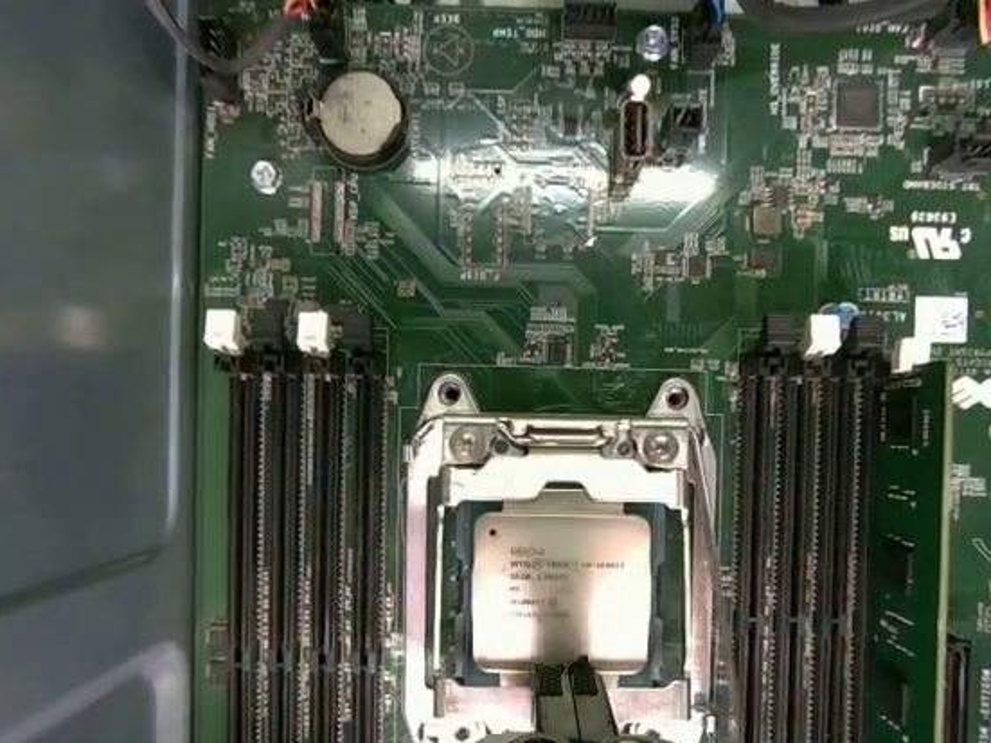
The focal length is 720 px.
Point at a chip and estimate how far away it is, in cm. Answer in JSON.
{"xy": [857, 98], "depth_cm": 17.6}
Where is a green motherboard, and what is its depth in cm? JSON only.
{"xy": [876, 179], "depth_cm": 17.6}
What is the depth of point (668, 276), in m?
0.176
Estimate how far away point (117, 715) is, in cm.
15.1
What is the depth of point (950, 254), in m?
0.177
